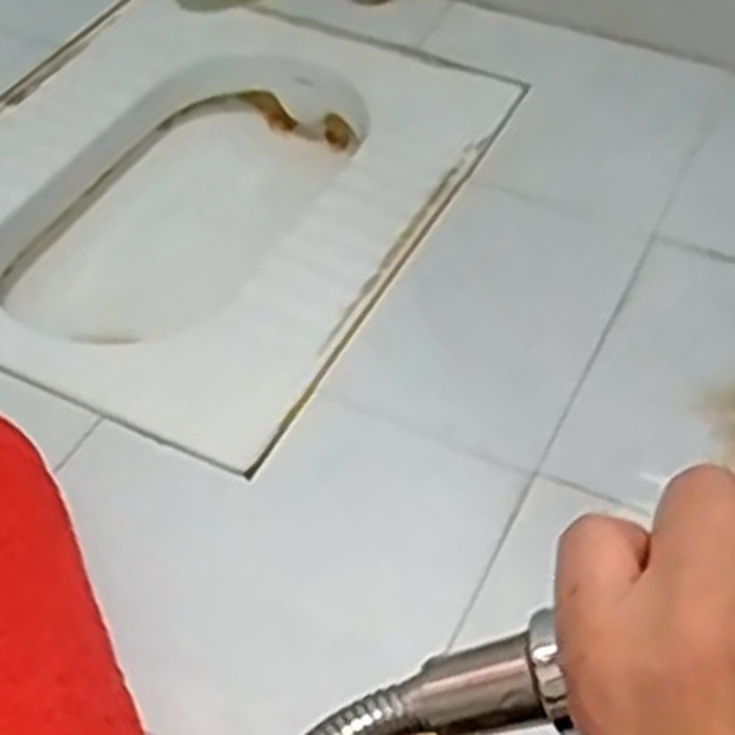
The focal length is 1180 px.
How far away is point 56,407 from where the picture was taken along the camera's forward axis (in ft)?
2.85

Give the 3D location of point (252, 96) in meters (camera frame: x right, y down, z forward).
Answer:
(-0.125, -0.290, 1.272)

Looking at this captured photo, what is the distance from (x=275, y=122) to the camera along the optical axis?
127.2 cm

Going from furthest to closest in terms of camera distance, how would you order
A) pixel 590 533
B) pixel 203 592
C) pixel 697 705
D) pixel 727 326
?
pixel 727 326
pixel 203 592
pixel 590 533
pixel 697 705

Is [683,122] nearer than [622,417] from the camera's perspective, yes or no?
No

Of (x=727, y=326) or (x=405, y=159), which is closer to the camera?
(x=727, y=326)

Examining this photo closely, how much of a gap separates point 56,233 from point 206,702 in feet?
1.81

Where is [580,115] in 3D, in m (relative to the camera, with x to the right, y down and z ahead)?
(0.224, -0.266, 1.275)

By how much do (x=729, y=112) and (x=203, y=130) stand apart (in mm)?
528

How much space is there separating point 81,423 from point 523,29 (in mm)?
669

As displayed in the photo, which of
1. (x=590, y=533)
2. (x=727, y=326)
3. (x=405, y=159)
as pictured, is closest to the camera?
(x=590, y=533)

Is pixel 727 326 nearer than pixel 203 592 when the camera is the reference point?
No

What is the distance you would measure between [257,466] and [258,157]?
1.455 ft

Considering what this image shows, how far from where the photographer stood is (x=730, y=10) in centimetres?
115.8

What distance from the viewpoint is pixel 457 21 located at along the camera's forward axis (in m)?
1.27

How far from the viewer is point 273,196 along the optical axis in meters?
1.08

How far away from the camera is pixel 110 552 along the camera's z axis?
2.515ft

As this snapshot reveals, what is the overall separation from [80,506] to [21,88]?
0.52 m

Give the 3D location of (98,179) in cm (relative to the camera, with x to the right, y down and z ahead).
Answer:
(-25.6, -17.9, 111.5)

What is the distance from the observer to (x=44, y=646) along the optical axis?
625 mm

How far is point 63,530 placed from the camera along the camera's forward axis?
27.83 inches

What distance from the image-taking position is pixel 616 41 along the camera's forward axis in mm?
1224

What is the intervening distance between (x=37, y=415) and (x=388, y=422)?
26.1cm
